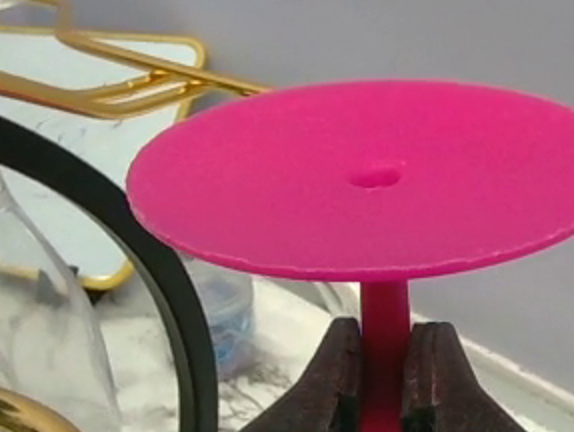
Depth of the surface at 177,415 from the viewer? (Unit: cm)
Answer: It's about 47.1 centimetres away.
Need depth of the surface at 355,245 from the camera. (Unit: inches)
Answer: Looks like 4.1 inches.
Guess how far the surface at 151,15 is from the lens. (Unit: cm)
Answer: The camera is 66.5 centimetres from the surface at 151,15.
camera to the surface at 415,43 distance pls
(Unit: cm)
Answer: 46.5 centimetres, roughly.
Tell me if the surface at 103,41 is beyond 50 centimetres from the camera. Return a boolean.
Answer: true
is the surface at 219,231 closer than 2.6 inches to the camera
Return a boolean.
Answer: false
